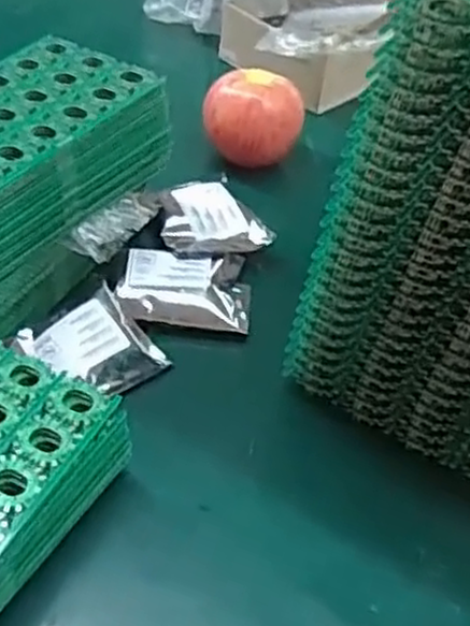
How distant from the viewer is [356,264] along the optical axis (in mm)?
486

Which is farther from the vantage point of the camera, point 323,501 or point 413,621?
point 323,501

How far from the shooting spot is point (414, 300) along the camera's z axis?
1.570ft

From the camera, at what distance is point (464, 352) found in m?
0.483

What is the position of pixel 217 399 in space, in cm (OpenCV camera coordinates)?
(-1.3, 6.1, 56.6)

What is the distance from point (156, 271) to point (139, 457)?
0.170 m

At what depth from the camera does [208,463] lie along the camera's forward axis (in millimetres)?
524

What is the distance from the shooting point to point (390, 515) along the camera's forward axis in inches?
20.31

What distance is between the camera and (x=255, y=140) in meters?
0.728

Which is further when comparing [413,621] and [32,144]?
[32,144]

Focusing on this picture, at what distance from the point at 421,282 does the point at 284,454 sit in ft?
0.492

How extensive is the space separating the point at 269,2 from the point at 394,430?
1.880 ft

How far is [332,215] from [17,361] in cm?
21.4

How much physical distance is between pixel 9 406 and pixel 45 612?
120mm

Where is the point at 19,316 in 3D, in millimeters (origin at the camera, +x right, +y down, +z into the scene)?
(-159, 3, 577)

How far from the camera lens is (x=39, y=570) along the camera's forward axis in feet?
1.457

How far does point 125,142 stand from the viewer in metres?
0.602

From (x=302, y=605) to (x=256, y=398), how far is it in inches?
5.96

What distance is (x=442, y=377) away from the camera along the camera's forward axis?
50.4 centimetres

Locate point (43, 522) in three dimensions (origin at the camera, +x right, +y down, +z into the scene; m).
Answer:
(-0.106, 0.117, 0.436)
